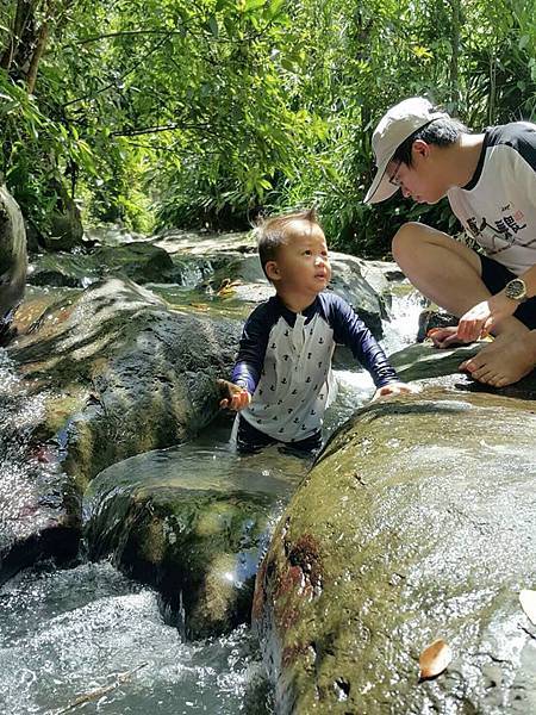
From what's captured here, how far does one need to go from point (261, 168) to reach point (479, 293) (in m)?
3.67

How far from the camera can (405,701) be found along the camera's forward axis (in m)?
1.23

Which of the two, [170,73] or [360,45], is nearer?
[170,73]

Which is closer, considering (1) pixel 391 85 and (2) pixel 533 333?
(2) pixel 533 333

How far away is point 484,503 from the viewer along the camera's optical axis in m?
1.58

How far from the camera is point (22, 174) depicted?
7.66m

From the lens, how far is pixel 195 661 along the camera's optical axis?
2.04 metres

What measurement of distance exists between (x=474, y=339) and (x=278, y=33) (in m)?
3.73

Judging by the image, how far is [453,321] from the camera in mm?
4547

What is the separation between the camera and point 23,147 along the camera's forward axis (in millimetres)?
6195

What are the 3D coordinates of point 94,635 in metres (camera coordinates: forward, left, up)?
(2.24, 0.51, -0.81)

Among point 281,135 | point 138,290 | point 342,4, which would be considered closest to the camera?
point 138,290

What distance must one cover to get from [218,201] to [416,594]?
1339 centimetres

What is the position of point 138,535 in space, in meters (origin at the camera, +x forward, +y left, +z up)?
(2.57, 0.43, -0.60)

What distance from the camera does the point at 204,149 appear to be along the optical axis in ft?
23.5

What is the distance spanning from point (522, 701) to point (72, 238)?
8.46 metres

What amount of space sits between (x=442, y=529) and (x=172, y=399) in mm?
2272

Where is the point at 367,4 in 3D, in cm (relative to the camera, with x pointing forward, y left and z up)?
(734, -95, 337)

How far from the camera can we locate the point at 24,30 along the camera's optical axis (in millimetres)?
5582

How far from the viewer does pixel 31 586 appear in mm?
2662

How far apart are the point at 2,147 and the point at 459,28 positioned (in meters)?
4.85

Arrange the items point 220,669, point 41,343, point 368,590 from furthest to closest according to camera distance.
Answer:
point 41,343
point 220,669
point 368,590

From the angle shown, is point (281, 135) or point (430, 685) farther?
point (281, 135)
